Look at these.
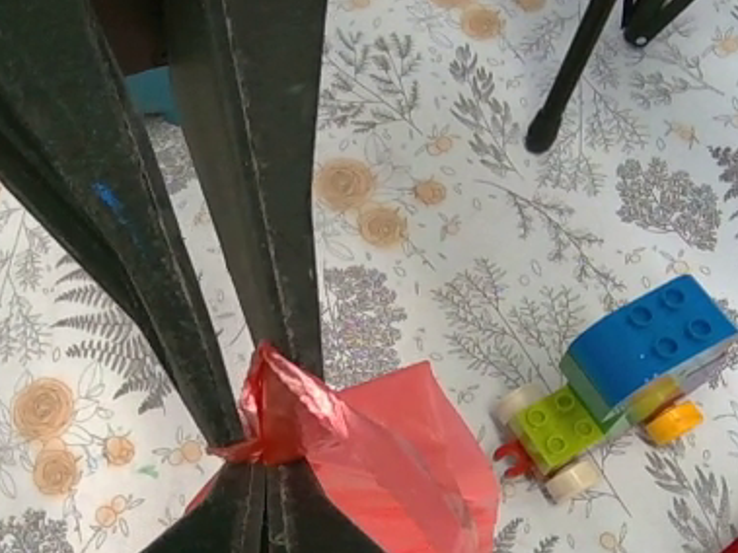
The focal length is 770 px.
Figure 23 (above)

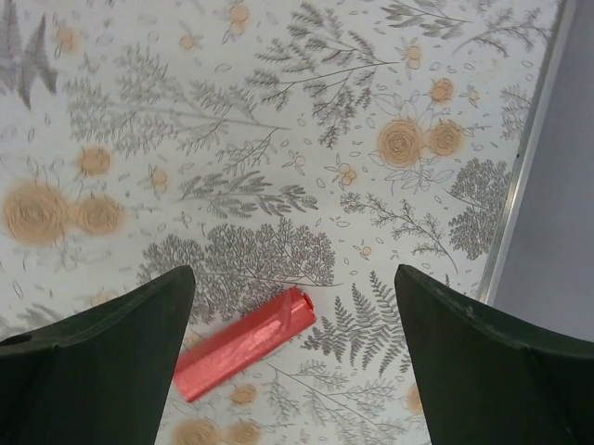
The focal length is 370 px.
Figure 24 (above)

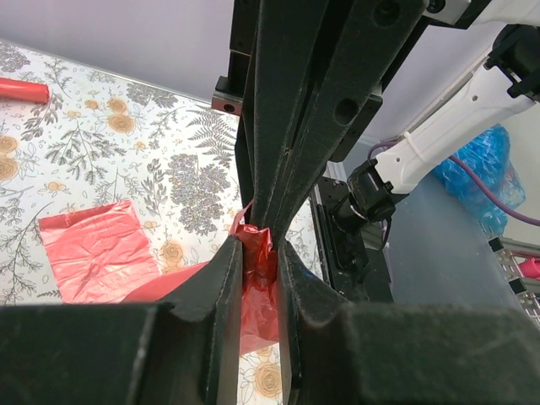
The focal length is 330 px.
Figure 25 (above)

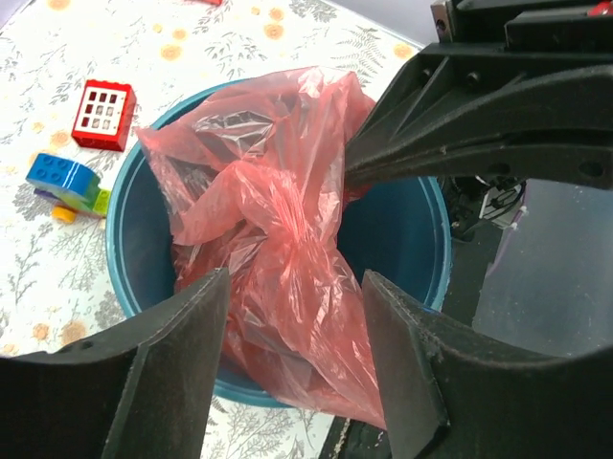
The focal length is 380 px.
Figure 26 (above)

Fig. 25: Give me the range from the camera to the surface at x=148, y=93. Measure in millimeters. 599 mm
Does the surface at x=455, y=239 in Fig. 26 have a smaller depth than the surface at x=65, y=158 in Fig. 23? no
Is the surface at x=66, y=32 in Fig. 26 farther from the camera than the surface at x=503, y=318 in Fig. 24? yes
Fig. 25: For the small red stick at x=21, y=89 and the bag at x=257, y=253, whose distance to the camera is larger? the small red stick
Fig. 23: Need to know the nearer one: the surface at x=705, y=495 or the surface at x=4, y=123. the surface at x=4, y=123
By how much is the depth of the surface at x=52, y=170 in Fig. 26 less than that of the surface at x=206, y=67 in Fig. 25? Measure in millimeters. 229 mm
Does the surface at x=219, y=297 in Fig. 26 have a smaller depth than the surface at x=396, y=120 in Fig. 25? yes
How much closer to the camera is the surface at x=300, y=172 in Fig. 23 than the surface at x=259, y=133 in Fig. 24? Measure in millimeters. 163 mm
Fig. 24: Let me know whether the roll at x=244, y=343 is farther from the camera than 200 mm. yes
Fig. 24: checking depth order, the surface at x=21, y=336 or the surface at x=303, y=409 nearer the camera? the surface at x=21, y=336
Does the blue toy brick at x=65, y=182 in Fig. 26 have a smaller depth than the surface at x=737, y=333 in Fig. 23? no
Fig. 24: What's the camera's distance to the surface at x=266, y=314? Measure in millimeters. 285 mm
